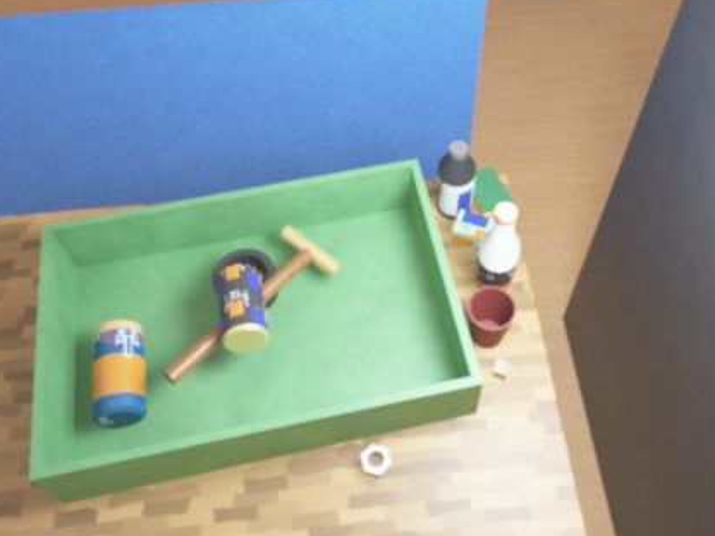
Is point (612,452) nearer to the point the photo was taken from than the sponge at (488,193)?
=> Nope
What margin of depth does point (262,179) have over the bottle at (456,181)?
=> Around 2.2 ft, I think.
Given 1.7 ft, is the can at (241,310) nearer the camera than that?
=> Nope
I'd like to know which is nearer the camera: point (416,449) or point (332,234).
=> I'd say point (416,449).
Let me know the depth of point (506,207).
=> Roughly 3.4 ft.
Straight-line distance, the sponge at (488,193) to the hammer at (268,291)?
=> approx 1.4 ft
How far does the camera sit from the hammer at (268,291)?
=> Looks like 3.9 ft.
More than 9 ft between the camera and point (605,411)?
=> Nope
